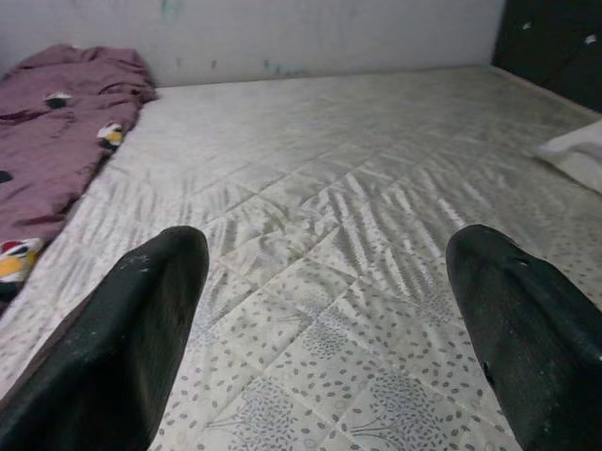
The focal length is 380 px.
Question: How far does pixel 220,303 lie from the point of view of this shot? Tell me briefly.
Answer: 520 mm.

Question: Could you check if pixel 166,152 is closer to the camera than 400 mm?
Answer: No.

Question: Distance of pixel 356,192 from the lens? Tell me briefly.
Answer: 736 mm, roughly.

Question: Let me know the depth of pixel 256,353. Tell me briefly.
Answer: Approximately 454 mm.

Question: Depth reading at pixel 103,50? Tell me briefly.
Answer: Maybe 1256 mm.

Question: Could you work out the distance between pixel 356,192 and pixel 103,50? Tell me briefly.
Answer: Roughly 1058 mm in a straight line.

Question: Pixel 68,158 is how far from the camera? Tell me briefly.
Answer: The camera is 858 mm from pixel 68,158.

